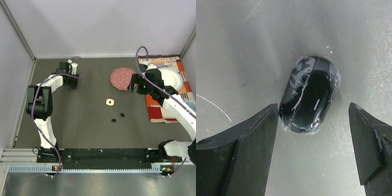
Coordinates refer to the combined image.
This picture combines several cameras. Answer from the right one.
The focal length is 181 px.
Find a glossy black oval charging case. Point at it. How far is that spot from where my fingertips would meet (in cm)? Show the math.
Where the fingertips would meet: pixel (312, 108), depth ≈ 14.9 cm
Glossy black oval charging case: pixel (309, 93), depth ≈ 14.4 cm
Ahead = object depth - fingertip depth = 14.4 - 14.9 = -0.5 cm
Right of the fingertips ≈ -0.3 cm
Down from the fingertips ≈ -1.3 cm
Straight-line distance = sqrt(ahead^2 + right^2 + down^2) = sqrt((-0.5)^2 + (-0.3)^2 + (-1.3)^2) = 1.4 cm
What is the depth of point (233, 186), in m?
0.07
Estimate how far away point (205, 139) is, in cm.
8.1
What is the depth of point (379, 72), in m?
0.15
